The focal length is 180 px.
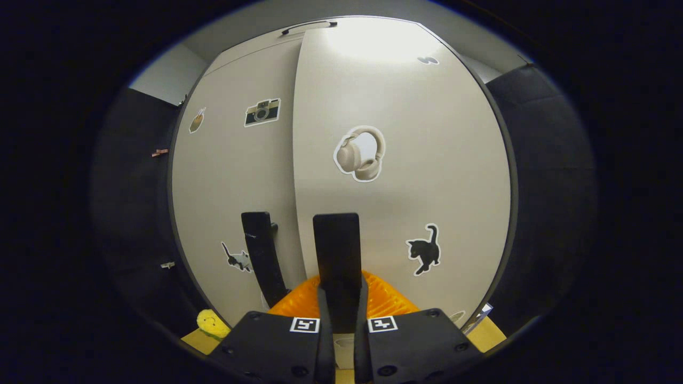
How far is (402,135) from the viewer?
13.5 centimetres

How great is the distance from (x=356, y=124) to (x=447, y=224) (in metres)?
0.131

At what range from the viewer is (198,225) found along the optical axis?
19.2cm

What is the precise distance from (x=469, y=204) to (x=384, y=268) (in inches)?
4.24

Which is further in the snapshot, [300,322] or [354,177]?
[354,177]

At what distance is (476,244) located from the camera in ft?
0.431

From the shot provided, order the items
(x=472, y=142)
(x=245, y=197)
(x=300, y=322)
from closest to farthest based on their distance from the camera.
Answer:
(x=300, y=322), (x=472, y=142), (x=245, y=197)

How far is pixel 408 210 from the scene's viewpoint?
13.8 cm

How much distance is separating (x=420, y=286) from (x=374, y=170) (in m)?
0.141

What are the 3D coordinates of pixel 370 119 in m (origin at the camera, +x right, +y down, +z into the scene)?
(0.024, -0.076, 0.135)

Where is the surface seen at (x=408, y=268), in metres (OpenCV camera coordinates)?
(0.062, 0.077, 0.141)

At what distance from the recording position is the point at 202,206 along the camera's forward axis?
18.9 centimetres

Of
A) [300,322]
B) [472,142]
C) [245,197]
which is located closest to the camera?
[300,322]

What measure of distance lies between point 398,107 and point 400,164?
0.202 feet

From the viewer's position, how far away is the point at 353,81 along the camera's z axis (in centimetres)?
13.2

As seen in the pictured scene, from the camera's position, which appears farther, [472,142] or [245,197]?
[245,197]

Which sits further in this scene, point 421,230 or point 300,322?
point 421,230

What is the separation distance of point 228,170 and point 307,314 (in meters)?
0.205

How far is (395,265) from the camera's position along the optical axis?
0.471 feet

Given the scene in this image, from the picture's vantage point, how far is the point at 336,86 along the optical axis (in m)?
0.135

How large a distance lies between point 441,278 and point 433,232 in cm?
6.5

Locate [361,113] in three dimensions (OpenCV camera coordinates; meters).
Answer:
(0.017, -0.082, 0.135)

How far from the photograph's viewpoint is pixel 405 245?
140 mm
